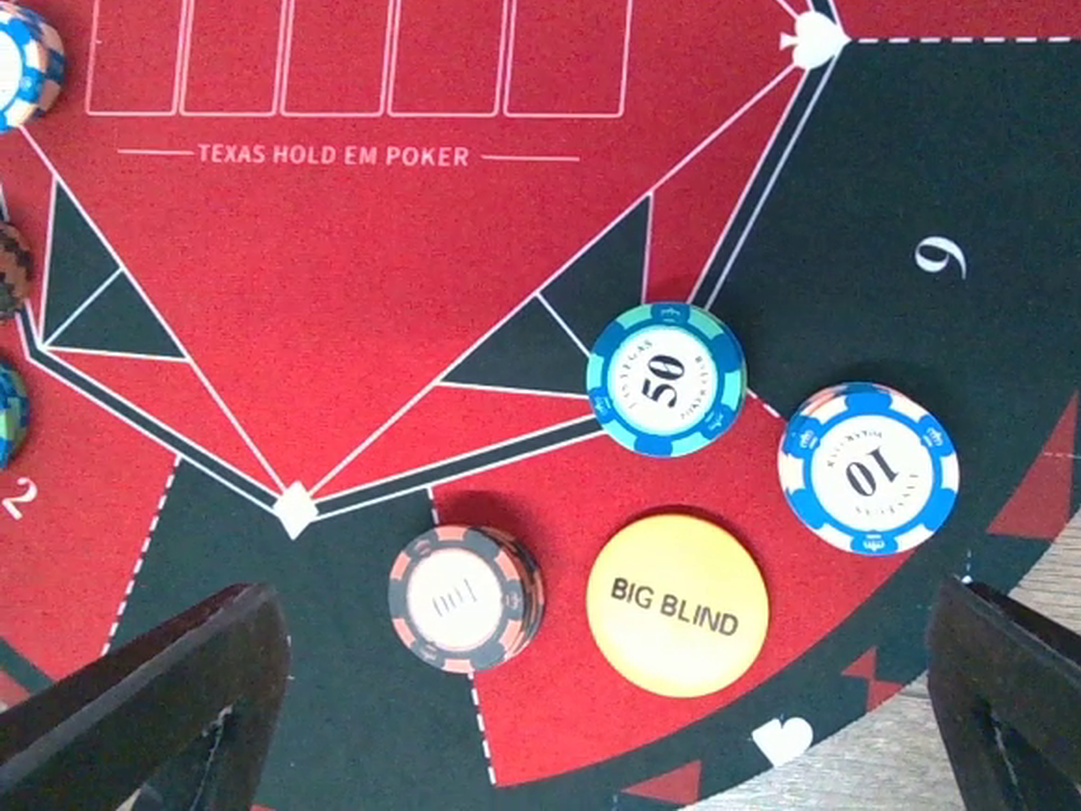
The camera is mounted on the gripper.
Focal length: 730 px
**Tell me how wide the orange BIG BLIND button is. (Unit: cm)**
4.9cm

